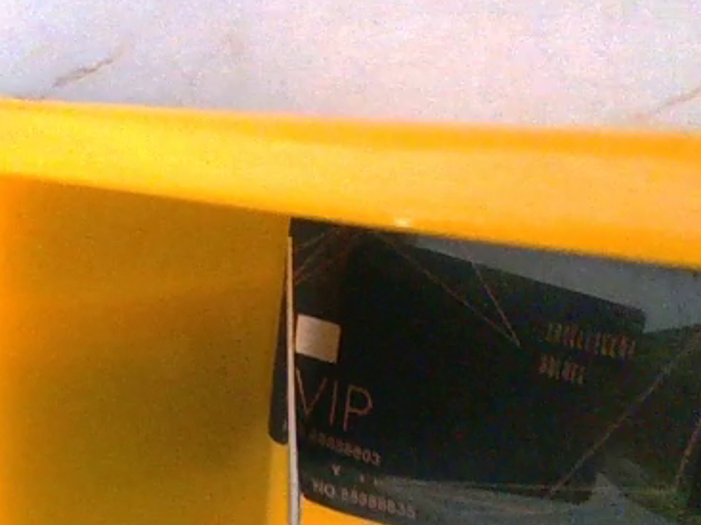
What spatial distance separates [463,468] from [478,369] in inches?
0.80

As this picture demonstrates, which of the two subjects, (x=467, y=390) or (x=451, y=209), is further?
(x=467, y=390)

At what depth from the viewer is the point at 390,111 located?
15.8 cm

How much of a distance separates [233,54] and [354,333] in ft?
0.238

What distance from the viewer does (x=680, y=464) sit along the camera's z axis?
0.411 ft

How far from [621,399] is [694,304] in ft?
0.065

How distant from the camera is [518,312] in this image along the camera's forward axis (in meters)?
0.137

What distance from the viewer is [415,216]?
7.2cm

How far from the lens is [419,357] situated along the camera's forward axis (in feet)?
0.485

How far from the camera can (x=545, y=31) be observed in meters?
0.142

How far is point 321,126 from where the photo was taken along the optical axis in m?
0.078

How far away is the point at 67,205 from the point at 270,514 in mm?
96

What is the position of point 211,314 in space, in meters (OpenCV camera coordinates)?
(-0.028, 0.010, 0.149)

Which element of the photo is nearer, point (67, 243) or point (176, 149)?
point (176, 149)

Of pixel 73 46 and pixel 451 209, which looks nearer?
pixel 451 209

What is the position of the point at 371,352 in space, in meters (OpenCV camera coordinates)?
(0.004, 0.018, 0.153)

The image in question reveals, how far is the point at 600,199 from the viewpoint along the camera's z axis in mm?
64

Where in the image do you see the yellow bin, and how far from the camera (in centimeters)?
[138,149], 8.9 centimeters
